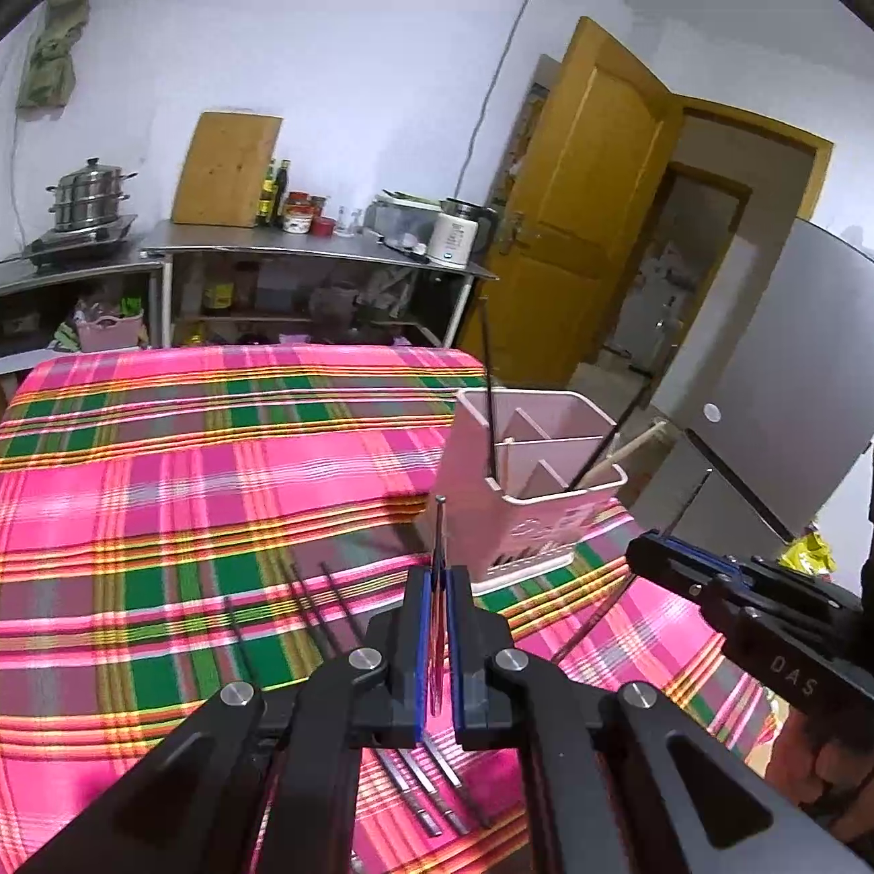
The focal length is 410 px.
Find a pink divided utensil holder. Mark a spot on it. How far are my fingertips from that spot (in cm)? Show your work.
Where the fingertips would meet: at (440, 578), depth ≈ 13.1 cm
Pink divided utensil holder: at (514, 529), depth ≈ 30.2 cm
Forward = object depth - fingertip depth = 30.2 - 13.1 = 17.1 cm
Right of the fingertips ≈ 5.4 cm
Down from the fingertips ≈ 0.9 cm
Total distance = sqrt(forward^2 + right^2 + down^2) = sqrt(17.1^2 + 5.4^2 + 0.9^2) = 18.0 cm
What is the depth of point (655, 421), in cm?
272.4
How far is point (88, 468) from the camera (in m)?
0.295
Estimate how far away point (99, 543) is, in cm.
24.7
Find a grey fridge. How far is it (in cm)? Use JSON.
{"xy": [768, 408], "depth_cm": 86.0}
